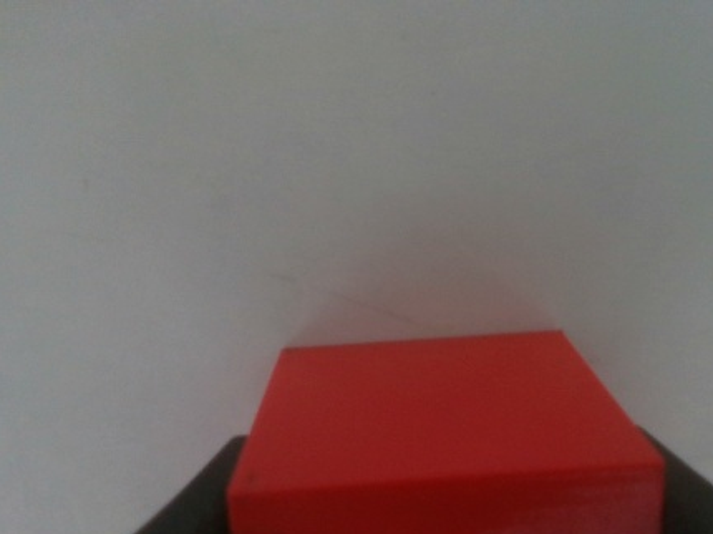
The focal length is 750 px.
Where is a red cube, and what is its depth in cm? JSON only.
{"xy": [450, 470], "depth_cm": 9.0}
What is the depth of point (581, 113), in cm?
13.3
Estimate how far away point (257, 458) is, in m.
0.09
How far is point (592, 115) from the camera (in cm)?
13.4
